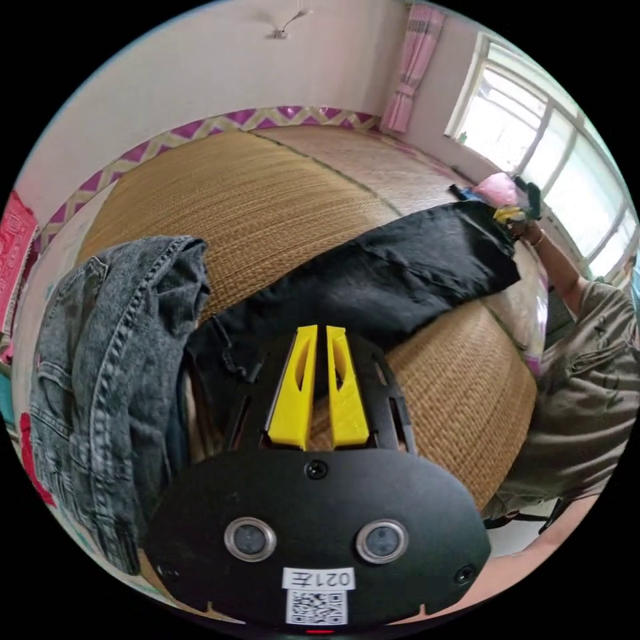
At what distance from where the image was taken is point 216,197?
35.4 centimetres

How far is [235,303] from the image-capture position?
0.23m

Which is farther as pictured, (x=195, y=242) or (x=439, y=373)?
(x=439, y=373)

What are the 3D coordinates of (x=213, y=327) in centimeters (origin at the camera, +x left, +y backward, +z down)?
(12.8, -20.2, 0.3)

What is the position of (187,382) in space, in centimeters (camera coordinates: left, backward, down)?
(14.7, -17.0, 6.3)

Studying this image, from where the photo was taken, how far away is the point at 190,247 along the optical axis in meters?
0.17

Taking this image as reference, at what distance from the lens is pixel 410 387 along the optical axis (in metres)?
0.22

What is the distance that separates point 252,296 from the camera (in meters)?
0.24

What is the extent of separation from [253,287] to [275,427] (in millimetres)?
224

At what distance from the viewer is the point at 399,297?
0.27m

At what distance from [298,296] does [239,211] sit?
257 millimetres

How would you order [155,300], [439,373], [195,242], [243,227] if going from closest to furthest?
[155,300]
[195,242]
[439,373]
[243,227]

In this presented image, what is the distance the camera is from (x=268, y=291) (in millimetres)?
243

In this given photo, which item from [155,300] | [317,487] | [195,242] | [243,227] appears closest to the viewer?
[317,487]

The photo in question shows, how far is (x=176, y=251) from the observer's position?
0.474 ft

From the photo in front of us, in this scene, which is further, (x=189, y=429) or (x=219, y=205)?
(x=219, y=205)

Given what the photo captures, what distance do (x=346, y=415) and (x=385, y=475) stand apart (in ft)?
0.09

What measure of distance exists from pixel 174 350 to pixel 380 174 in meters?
0.77

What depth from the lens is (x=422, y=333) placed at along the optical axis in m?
0.25

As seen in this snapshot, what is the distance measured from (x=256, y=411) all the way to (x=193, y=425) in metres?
0.15

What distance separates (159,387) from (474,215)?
866mm

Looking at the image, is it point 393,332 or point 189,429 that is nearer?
point 189,429

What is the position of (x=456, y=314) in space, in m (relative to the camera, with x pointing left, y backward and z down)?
(-0.235, -0.281, -0.018)
